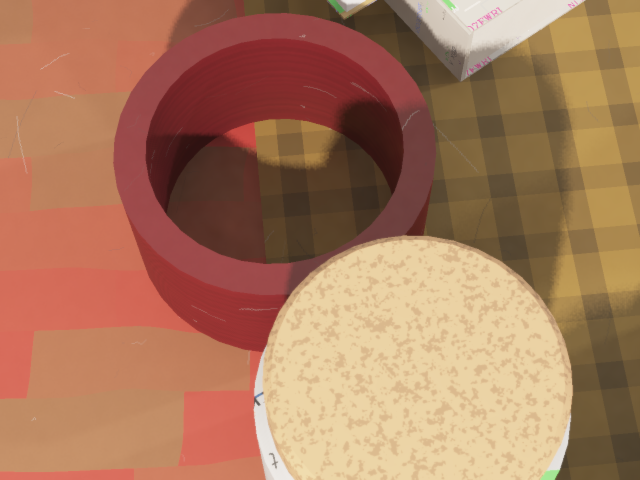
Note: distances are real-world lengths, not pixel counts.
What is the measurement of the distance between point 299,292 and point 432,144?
0.097m

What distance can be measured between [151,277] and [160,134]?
46 mm

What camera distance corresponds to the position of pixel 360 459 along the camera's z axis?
0.808 feet

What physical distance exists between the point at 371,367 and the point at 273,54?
14.3 centimetres

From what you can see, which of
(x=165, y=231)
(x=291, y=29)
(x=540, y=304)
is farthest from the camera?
(x=291, y=29)

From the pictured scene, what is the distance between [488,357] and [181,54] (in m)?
0.153

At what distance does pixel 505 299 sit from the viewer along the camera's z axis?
0.858 feet

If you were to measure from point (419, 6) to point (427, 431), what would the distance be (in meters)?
0.196

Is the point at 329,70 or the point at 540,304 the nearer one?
the point at 540,304

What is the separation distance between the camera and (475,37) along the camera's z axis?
1.288 ft

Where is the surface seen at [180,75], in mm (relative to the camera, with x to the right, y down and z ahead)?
(-42, -50, 354)

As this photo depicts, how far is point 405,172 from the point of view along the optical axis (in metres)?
0.339

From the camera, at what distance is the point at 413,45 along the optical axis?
1.362ft

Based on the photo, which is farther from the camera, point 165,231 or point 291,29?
point 291,29

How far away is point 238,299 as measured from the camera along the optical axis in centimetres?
32.9

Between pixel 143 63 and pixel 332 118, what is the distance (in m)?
0.074

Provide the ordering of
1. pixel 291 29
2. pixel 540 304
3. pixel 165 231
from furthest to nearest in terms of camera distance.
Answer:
1. pixel 291 29
2. pixel 165 231
3. pixel 540 304

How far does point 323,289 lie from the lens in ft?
0.863

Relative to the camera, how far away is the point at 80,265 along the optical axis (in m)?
0.383

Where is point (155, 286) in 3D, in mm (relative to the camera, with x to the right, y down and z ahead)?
(-53, 15, 373)

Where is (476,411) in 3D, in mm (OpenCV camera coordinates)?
(34, 37, 251)

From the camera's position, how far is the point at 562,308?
372 mm

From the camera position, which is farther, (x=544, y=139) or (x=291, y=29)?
(x=544, y=139)
